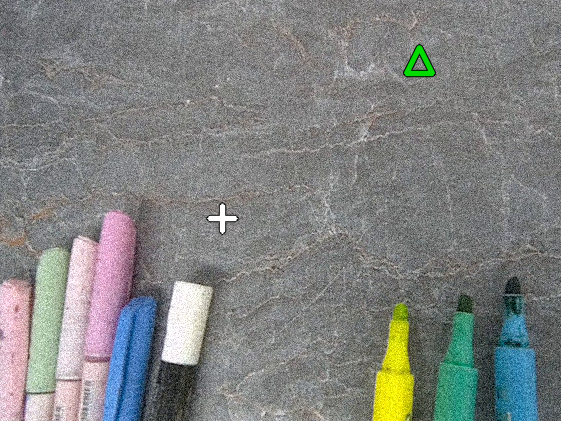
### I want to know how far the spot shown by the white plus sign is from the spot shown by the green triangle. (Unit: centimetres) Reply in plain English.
From the spot shown by the white plus sign to the spot shown by the green triangle it is 11 centimeters.

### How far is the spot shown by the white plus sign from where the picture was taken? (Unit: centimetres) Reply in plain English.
The distance from the camera to the spot shown by the white plus sign is 20 centimeters.

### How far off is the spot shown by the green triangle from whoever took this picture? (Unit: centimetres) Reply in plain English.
The distance between the camera and the spot shown by the green triangle comes out to 20 centimeters.

